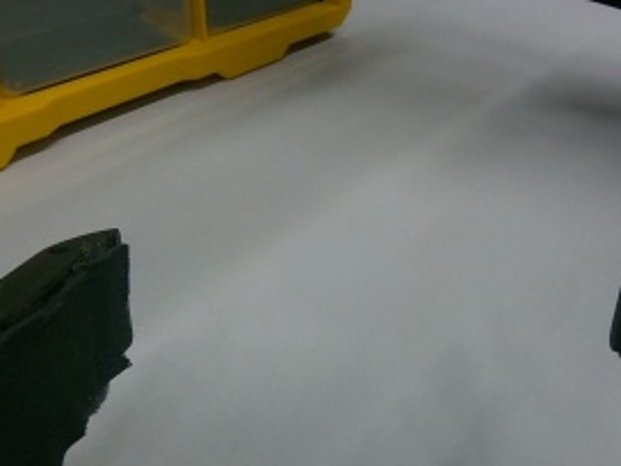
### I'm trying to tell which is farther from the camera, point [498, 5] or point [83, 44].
point [498, 5]

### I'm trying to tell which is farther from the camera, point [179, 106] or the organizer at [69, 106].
point [179, 106]

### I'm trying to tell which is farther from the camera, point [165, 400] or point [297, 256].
point [297, 256]

